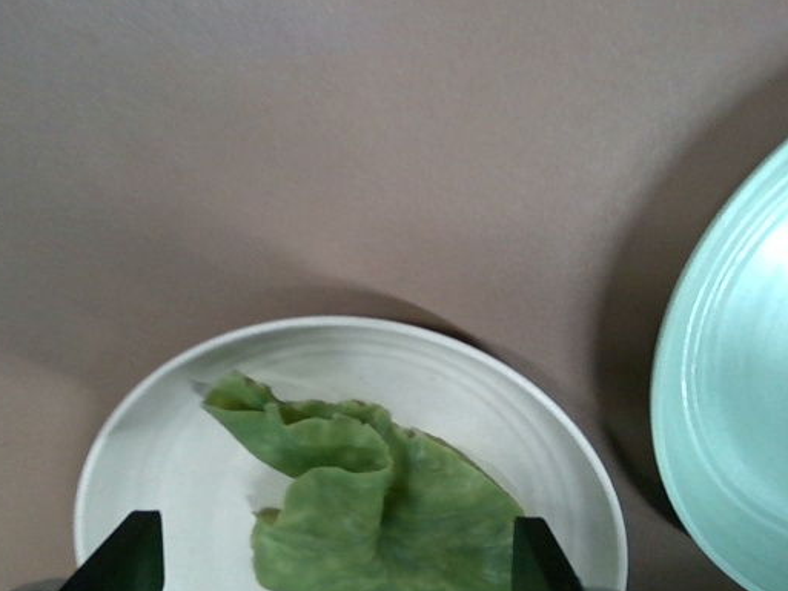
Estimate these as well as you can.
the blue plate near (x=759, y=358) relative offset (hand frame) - right: 132 mm, up: 48 mm, forward: 27 mm
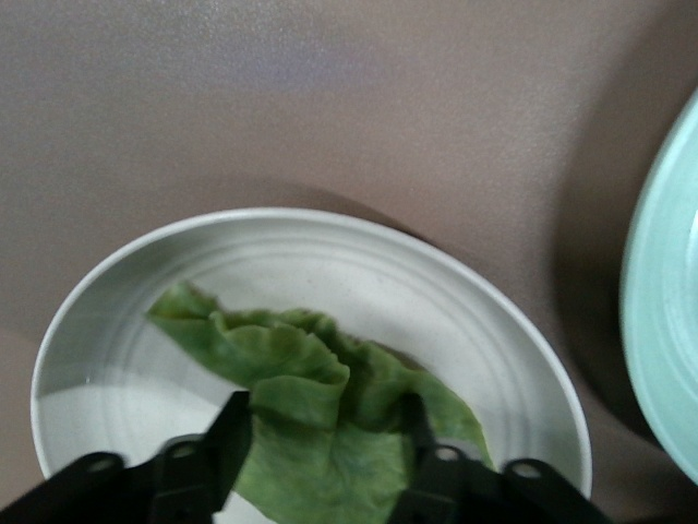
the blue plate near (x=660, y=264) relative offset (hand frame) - right: 93 mm, up: 67 mm, back: 47 mm
